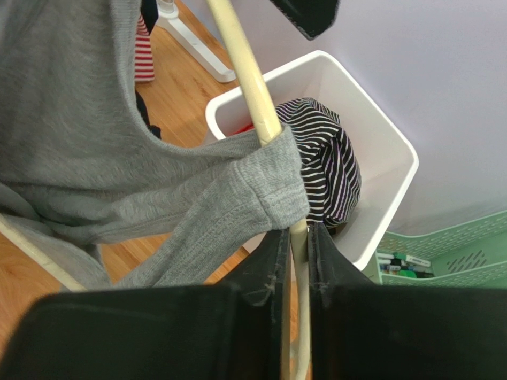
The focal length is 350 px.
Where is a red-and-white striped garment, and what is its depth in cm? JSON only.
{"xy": [143, 45], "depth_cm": 54.1}
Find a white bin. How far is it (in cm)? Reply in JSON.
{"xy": [314, 77], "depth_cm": 65.4}
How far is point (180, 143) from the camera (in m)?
0.563
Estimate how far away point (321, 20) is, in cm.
12.5
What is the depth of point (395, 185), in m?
0.596
